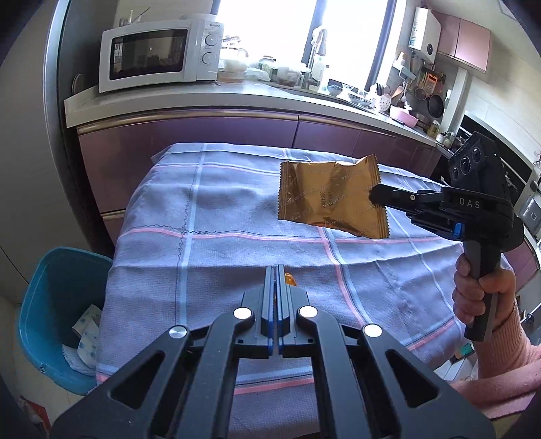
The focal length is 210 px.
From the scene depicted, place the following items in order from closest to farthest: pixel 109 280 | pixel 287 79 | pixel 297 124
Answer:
pixel 109 280 → pixel 297 124 → pixel 287 79

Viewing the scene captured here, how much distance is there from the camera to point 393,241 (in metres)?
0.28

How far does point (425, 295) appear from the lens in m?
0.21

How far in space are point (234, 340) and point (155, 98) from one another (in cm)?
59.0

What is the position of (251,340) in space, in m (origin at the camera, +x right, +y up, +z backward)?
(-0.008, -0.047, -0.070)

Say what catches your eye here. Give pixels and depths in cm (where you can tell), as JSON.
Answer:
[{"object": "orange scrap", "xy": [291, 279]}, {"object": "crinkled gold foil wrapper", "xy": [324, 199], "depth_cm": 19.7}, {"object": "teal plastic bin", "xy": [44, 304]}]

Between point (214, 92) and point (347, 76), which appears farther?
point (347, 76)

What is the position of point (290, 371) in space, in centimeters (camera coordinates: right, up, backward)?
(1.4, -12.1, -13.1)

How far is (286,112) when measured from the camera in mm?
635

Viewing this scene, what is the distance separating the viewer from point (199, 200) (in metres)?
0.25

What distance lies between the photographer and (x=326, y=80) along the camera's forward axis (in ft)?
3.72

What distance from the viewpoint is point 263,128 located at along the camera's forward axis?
0.63 metres

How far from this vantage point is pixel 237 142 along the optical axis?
24.69 inches

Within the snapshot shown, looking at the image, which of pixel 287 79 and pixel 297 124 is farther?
pixel 287 79

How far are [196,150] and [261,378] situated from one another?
366 mm

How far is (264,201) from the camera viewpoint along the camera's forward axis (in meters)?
0.28

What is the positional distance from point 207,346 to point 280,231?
0.627 ft

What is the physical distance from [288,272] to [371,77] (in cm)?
195.9
